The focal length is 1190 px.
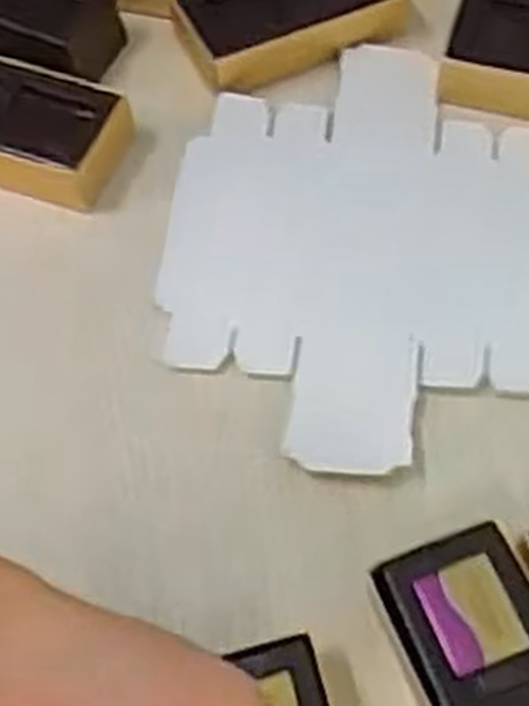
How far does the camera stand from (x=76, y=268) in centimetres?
56.7

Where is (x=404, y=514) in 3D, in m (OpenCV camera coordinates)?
(0.059, 0.067, 0.498)

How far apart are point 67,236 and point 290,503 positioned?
0.580ft

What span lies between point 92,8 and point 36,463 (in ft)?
0.822

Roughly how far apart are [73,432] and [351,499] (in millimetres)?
126

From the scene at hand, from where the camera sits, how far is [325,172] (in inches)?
23.06

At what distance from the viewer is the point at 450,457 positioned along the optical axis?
0.508 metres

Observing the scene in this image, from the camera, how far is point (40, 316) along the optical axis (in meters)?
0.555

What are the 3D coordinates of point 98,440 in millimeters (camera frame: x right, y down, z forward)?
(-71, 37, 526)

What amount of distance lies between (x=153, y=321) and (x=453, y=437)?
145 mm

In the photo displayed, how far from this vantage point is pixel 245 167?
588 millimetres

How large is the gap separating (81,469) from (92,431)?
18 millimetres

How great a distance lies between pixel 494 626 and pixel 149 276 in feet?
0.742

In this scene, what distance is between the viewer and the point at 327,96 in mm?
617

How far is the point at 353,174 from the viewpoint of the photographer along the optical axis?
1.916ft

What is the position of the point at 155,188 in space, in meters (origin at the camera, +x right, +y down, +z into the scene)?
(-0.053, -0.081, 0.584)

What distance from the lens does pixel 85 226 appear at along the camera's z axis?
581mm

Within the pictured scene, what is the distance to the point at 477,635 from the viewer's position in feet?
1.430
